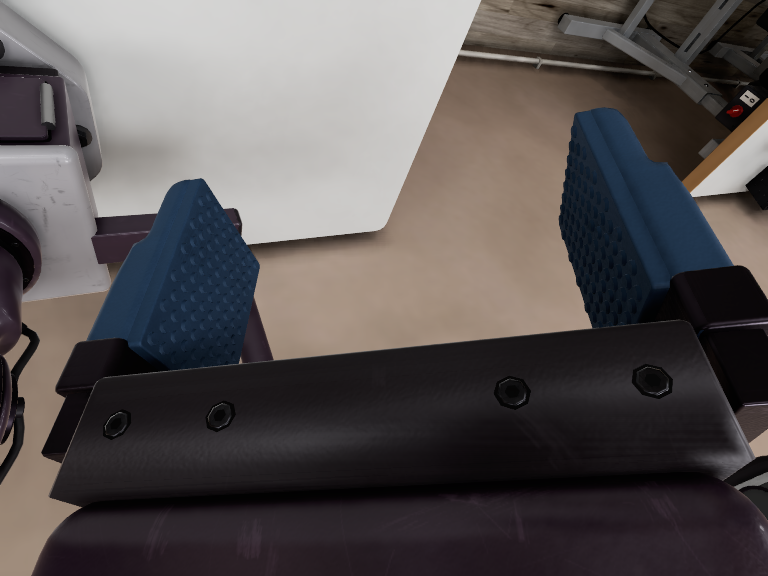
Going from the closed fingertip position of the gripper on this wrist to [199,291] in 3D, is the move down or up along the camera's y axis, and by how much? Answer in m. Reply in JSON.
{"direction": "down", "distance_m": 0.026}

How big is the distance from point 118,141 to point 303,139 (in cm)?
22.1

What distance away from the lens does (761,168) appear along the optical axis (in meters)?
1.380

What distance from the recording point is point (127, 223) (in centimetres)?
41.4

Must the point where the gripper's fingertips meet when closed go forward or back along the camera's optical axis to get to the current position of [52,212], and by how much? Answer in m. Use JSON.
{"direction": "forward", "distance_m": 0.231}

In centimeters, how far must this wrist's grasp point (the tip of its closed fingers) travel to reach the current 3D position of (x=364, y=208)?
67.0

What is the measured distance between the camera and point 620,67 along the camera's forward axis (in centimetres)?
191.3

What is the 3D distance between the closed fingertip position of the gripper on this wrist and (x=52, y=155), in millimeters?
321

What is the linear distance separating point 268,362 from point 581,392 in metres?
0.047

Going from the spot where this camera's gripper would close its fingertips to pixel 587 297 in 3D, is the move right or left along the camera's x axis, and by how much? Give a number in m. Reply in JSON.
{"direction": "right", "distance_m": 0.048}

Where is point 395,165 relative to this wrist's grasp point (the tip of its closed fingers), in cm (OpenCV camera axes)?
(1.7, -17.3, 60.3)

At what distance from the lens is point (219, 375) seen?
0.073 meters

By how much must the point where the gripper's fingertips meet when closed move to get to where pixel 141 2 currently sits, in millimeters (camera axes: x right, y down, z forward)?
(-227, -240, 292)

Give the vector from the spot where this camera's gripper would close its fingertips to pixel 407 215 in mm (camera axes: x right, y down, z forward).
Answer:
(47, -126, 815)

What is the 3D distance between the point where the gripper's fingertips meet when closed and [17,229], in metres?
0.344

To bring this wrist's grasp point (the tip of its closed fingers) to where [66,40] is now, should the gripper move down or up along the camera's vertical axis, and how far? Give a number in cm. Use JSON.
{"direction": "up", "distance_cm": 20.6}

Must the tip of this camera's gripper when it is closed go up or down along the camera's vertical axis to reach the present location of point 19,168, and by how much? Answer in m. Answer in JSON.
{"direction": "up", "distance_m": 0.060}

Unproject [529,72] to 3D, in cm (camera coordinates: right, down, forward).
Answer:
(51.7, -76.6, 161.2)

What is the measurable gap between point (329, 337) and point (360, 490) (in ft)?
2.156

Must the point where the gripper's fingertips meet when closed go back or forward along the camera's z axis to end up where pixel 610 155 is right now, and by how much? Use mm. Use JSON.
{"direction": "back", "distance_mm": 34}
